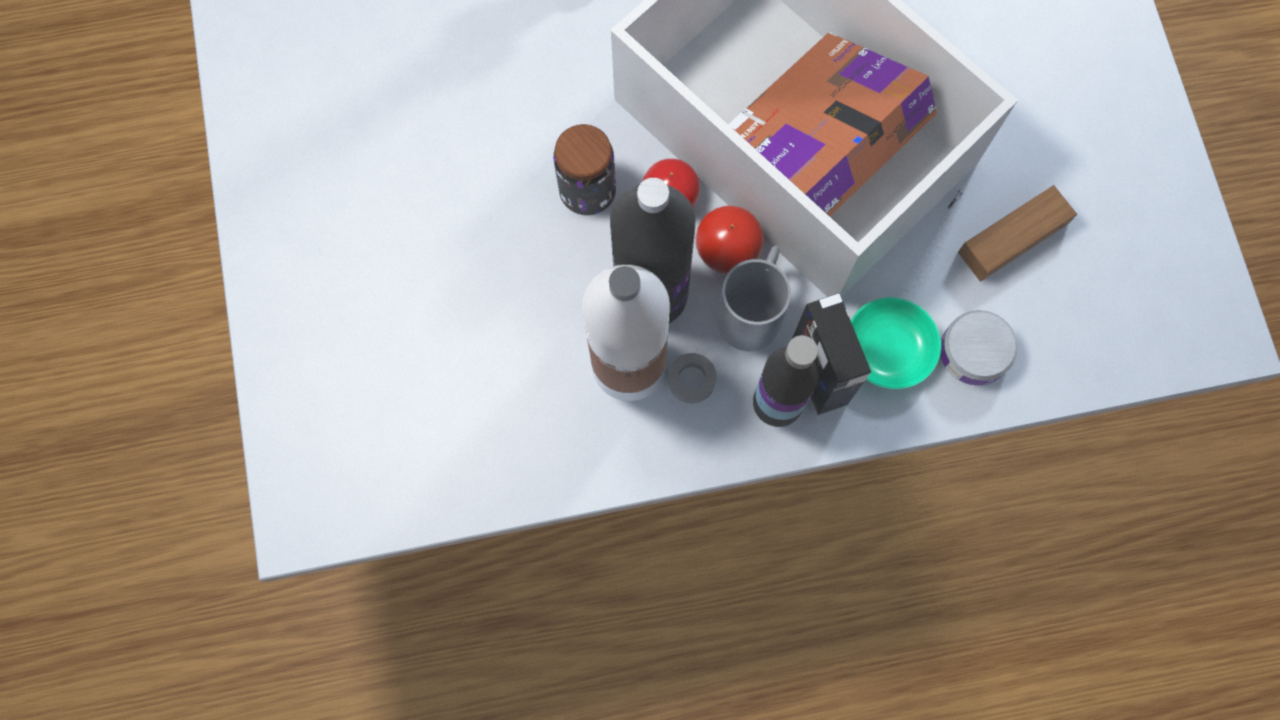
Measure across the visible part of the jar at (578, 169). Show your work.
Real size ~ 6.8 cm
Endpoints: (555, 171), (614, 167)
Size in pixels = sqrt((614 - 555)**2 + (171 - 167)**2) = 59 px
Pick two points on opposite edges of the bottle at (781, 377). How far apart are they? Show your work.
Real size ~ 5.8 cm
Endpoints: (763, 368), (812, 393)
Size in pixels = sqrt((812 - 763)**2 + (393 - 368)**2) = 55 px
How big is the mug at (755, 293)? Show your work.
Real size ~ 10.8 cm
Endpoints: (745, 350), (762, 260)
Size in pixels = sqrt((762 - 745)**2 + (350 - 260)**2) = 92 px
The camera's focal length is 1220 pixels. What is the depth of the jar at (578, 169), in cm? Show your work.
Distance = focal length * real size / size in pixels = 1220 * 6.8 / 59 = 140.6 cm
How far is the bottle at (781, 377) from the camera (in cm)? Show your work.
Distance = focal length * real size / size in pixels = 1220 * 5.8 / 55 = 128.7 cm
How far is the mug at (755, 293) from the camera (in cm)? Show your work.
Distance = focal length * real size / size in pixels = 1220 * 10.8 / 92 = 143.2 cm
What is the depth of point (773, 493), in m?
2.09
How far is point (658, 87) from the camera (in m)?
1.39
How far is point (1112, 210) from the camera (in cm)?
149.7
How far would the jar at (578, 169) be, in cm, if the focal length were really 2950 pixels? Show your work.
Distance = focal length * real size / size in pixels = 2950 * 6.8 / 59 = 340.0 cm
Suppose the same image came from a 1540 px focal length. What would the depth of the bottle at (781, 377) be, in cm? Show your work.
Distance = focal length * real size / size in pixels = 1540 * 5.8 / 55 = 162.4 cm
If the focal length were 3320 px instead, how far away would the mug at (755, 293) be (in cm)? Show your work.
Distance = focal length * real size / size in pixels = 3320 * 10.8 / 92 = 389.7 cm
